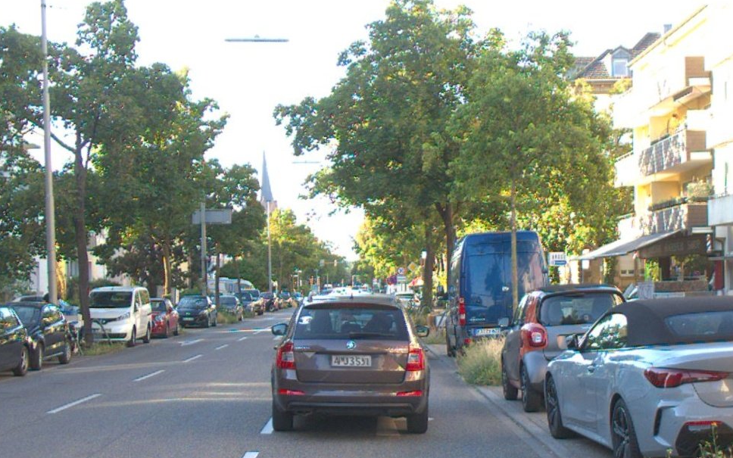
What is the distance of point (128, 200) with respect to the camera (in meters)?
33.9

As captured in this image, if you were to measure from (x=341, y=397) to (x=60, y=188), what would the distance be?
2781 centimetres

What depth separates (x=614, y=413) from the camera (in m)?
10.3

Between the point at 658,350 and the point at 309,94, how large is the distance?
98.1ft

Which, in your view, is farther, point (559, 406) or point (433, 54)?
point (433, 54)

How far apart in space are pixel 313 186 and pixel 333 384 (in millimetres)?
39745

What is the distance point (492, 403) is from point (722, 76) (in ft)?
110

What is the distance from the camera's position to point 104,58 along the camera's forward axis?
1371 inches

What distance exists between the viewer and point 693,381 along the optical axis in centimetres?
923

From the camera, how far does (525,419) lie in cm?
1473

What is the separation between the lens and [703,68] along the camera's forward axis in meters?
44.9

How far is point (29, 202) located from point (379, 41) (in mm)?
11632

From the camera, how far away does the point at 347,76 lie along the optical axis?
41396mm

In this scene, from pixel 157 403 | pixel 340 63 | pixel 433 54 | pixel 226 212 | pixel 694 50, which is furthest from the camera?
pixel 226 212

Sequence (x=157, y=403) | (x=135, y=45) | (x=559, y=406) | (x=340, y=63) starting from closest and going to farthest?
(x=559, y=406) < (x=157, y=403) < (x=135, y=45) < (x=340, y=63)

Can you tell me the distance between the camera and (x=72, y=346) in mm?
30042

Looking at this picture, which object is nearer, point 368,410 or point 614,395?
point 614,395

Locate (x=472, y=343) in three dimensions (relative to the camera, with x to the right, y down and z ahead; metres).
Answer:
(2.02, 2.09, 23.34)

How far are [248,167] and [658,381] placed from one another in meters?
57.4

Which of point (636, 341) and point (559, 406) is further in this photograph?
point (559, 406)

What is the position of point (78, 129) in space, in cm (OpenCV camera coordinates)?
(-823, -271, 3520)

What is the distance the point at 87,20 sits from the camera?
34895mm

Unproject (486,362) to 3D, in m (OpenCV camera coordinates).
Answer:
(2.04, 2.17, 20.73)
